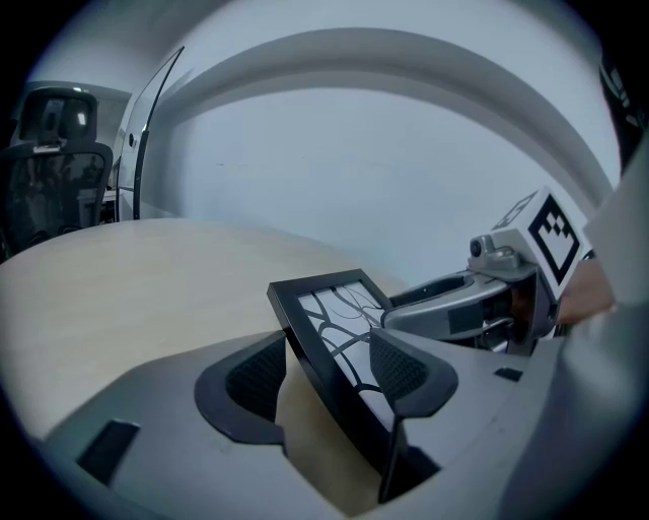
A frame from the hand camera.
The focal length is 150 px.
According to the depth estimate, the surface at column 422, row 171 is 38.5cm from the camera.
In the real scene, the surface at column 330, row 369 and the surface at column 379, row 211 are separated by 46.0cm, point to point.
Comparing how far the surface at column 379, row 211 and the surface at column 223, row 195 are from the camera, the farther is the surface at column 223, row 195.
